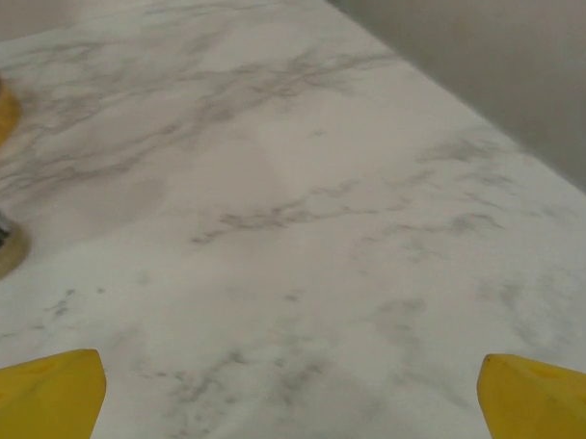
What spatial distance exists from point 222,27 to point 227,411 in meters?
0.346

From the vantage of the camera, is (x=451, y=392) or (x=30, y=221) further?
(x=30, y=221)

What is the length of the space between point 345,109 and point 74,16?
0.323 m

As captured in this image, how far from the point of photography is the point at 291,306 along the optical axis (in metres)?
0.173

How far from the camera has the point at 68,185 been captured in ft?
0.775

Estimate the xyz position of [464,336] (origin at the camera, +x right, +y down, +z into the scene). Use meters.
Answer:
(0.073, 0.050, 0.160)

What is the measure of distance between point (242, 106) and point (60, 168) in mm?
131

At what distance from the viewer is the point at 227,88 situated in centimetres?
29.7

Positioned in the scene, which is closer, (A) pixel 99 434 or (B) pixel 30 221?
(A) pixel 99 434

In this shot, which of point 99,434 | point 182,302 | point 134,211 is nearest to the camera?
point 99,434

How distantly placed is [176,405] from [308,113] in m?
0.200

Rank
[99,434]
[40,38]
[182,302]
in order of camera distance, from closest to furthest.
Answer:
[99,434]
[182,302]
[40,38]

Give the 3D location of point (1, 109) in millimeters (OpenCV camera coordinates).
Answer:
(-212, -80, 272)

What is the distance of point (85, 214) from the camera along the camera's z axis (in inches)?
8.63

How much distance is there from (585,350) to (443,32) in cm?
27.8

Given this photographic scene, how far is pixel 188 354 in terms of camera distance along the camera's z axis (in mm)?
162

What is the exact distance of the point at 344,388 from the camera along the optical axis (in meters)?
0.149

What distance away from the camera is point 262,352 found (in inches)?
6.32

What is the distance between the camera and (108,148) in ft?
0.845

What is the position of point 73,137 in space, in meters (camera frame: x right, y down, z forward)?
(-0.157, -0.059, 0.269)

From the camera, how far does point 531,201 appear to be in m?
0.205

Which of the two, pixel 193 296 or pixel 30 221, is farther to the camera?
pixel 30 221

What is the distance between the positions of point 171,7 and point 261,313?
381 millimetres
